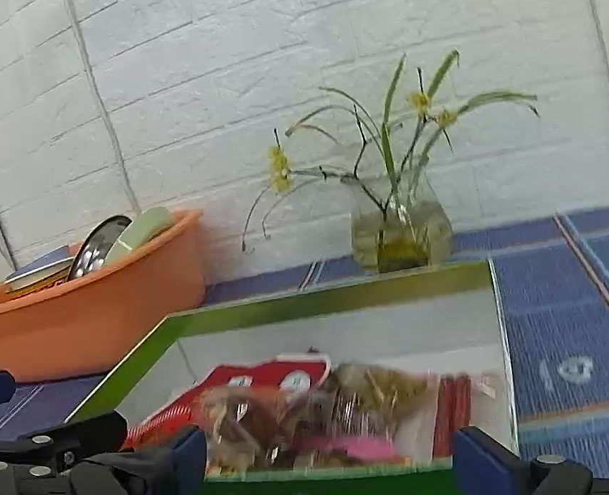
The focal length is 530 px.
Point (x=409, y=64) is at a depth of 0.608 m.
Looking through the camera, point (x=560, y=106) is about 0.577 m away.
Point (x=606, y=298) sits 0.394 m from the camera.
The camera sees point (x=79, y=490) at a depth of 0.075 m.
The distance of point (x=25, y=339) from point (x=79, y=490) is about 0.555 m.
